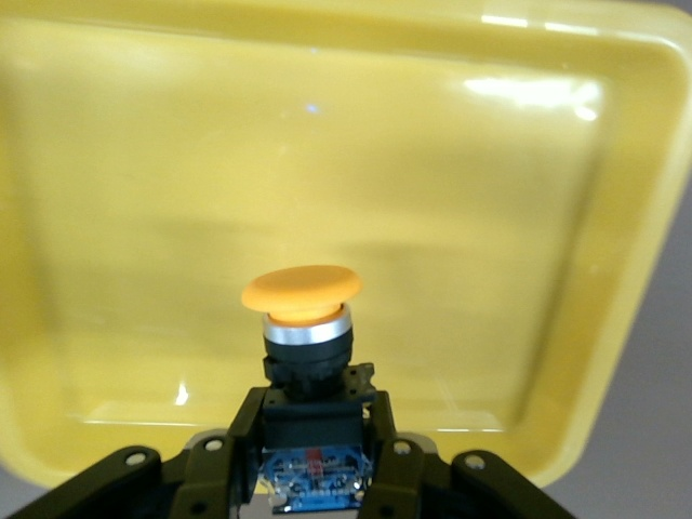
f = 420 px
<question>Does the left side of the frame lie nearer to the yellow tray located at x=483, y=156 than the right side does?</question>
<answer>no</answer>
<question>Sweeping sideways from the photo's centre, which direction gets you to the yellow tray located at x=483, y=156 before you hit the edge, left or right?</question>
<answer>right</answer>
